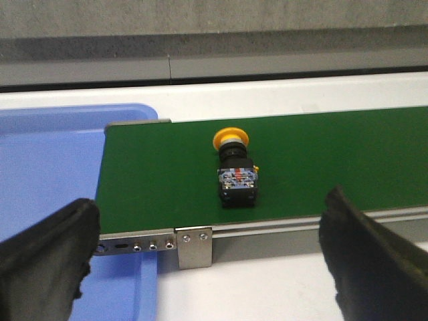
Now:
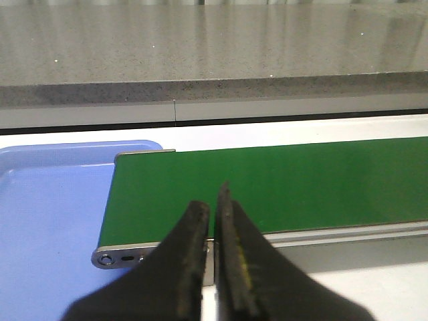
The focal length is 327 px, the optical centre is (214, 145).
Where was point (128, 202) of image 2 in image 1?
[120, 183]
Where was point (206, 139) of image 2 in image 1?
[204, 99]
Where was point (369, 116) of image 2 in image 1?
[380, 73]
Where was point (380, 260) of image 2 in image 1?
hidden
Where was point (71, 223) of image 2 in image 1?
[62, 197]
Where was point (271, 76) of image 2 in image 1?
[276, 28]
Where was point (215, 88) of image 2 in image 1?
[213, 42]
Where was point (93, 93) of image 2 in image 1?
[78, 47]
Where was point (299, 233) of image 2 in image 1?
[303, 219]
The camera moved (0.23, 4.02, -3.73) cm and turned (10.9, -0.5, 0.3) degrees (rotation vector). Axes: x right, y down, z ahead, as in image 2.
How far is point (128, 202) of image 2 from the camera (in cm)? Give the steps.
Match in image 1: (120, 183)
Lens distortion: small
Corrected for the turn = (120, 183) rotated by (-10.9, 0.5, -0.3) degrees = (120, 249)
Disparity in y = 249 - 202 = 47 px
Pixels from centre = 249 - 145 = 104 px
Depth = (focal length * move down - pixels from centre * move ahead) / disparity = (327 * 4.02 - 104 * (-3.73)) / 47 = (1314.54 - (-387.92)) / 47 = 1702.46 / 47 = 36.2 cm
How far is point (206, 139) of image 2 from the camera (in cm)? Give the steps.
Match in image 1: (204, 99)
Lens distortion: small
Corrected for the turn = (204, 99) rotated by (-10.9, 0.5, -0.3) degrees = (207, 162)
Disparity in y = 162 - 139 = 23 px
Pixels from centre = 162 - 145 = 17 px
Depth = (focal length * move down - pixels from centre * move ahead) / disparity = (327 * 4.02 - 17 * (-3.73)) / 23 = (1314.54 - (-63.41)) / 23 = 1377.95 / 23 = 59.9 cm
